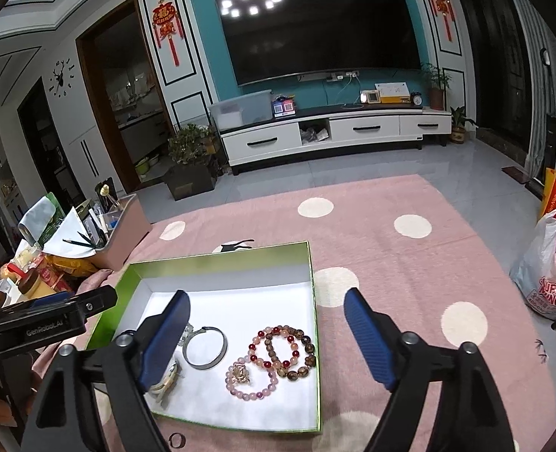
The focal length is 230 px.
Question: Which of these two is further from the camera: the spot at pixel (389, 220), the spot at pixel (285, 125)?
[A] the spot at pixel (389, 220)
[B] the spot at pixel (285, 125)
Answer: [B] the spot at pixel (285, 125)

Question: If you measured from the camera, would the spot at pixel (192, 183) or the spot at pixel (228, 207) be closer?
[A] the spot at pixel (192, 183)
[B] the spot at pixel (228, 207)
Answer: [B] the spot at pixel (228, 207)

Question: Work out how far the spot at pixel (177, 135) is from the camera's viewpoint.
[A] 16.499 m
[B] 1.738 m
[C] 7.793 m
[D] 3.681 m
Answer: [B] 1.738 m

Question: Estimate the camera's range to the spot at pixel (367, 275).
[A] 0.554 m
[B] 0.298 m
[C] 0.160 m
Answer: [B] 0.298 m

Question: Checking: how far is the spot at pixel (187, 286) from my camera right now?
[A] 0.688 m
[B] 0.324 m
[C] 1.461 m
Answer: [B] 0.324 m

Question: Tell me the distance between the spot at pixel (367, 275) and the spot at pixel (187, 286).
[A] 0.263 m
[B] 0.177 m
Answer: [A] 0.263 m

